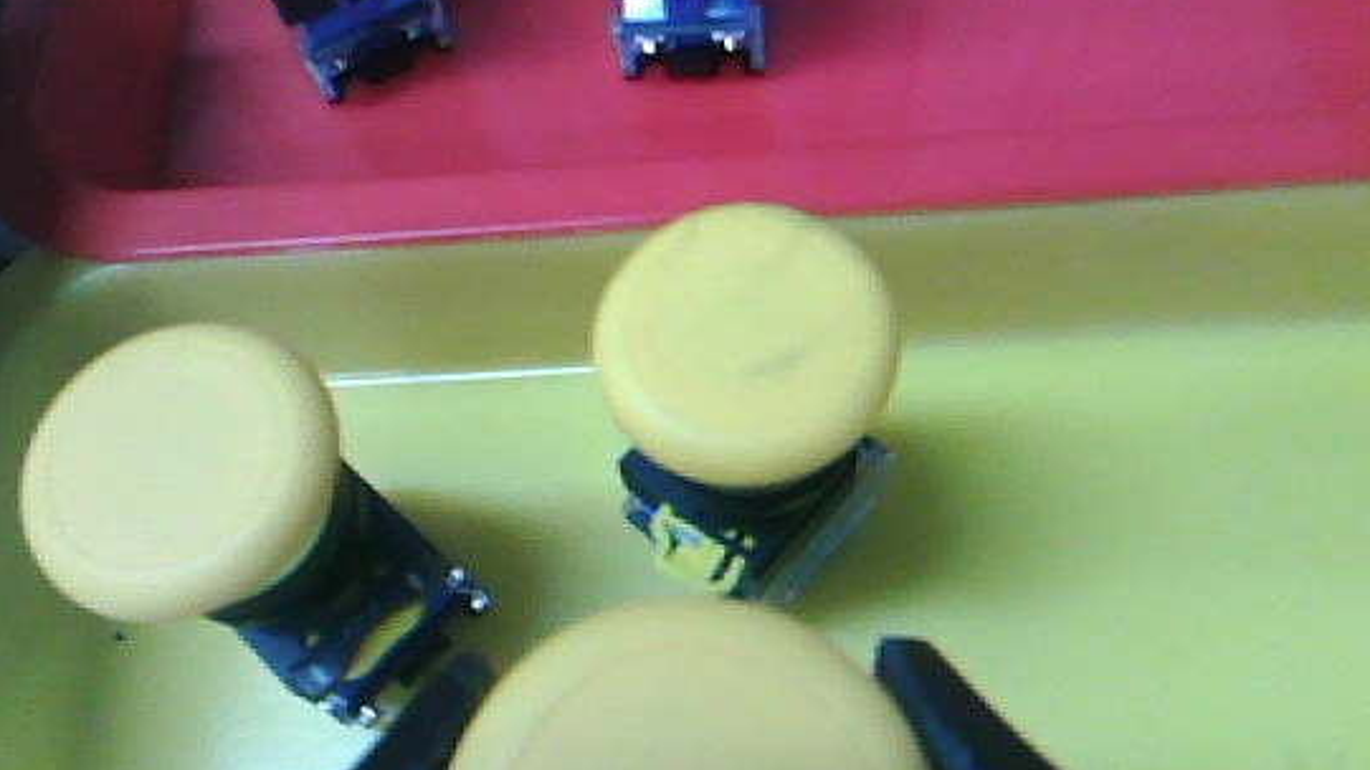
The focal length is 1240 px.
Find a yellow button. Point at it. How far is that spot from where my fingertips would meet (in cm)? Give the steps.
Where the fingertips would meet: pixel (708, 746), depth ≈ 11.7 cm
Yellow button: pixel (743, 330), depth ≈ 15.3 cm
Ahead = object depth − fingertip depth = 15.3 − 11.7 = 3.6 cm
Right of the fingertips ≈ 0.5 cm
Down from the fingertips ≈ -4.1 cm
Straight-line distance = √(ahead² + right² + down²) = √(3.6² + 0.5² + (-4.1)²) = 5.5 cm
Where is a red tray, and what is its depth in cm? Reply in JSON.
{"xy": [1024, 13], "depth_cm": 25.9}
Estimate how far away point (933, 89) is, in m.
0.253
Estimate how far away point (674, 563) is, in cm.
18.3
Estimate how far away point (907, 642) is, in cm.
11.5
